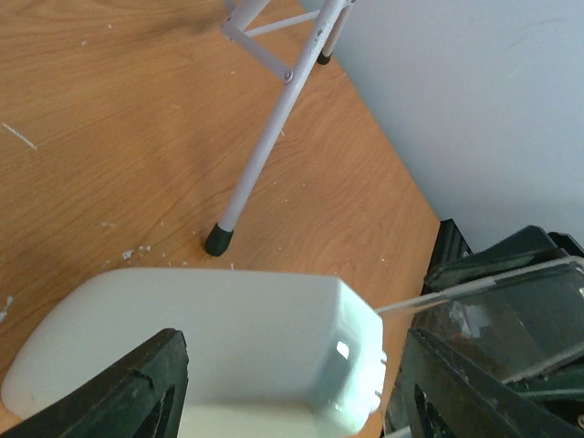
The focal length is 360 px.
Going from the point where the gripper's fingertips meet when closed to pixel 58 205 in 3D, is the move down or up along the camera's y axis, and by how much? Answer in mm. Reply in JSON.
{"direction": "up", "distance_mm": 45}

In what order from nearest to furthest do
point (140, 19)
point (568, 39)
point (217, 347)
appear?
point (217, 347), point (140, 19), point (568, 39)

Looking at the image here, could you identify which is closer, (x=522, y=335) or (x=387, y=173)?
(x=522, y=335)

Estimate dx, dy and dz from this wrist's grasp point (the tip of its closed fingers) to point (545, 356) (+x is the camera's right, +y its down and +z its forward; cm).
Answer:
(11.2, 2.5, 6.1)

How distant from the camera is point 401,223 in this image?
57.4 cm

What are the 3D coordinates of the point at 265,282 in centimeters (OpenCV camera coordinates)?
(-0.8, 2.1, 12.0)

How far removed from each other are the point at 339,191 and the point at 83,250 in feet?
1.056

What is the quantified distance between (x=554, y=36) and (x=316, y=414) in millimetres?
627

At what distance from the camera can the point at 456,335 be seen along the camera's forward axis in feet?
0.579

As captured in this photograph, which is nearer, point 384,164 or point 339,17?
point 339,17

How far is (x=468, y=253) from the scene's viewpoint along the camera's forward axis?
719 millimetres

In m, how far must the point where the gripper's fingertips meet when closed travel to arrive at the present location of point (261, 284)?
0.030

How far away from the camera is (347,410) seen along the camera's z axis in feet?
0.268

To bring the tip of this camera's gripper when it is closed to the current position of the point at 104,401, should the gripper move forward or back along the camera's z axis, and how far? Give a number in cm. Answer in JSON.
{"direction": "back", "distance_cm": 3.7}

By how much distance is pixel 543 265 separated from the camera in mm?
188

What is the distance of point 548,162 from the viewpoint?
0.580 metres

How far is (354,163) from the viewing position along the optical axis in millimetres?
529

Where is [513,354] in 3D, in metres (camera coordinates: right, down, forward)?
(0.103, 0.062, 0.162)

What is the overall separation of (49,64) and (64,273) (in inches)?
6.32

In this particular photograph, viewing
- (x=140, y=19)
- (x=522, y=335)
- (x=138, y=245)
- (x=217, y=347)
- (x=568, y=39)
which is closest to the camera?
(x=217, y=347)

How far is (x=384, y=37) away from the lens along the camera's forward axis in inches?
23.10

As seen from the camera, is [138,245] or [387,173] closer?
[138,245]

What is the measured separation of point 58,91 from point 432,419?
31.1 cm

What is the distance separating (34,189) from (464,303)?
0.897 ft

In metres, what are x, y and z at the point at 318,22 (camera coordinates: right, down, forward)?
(0.021, -0.138, 0.248)

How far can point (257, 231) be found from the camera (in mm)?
358

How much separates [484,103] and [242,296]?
603mm
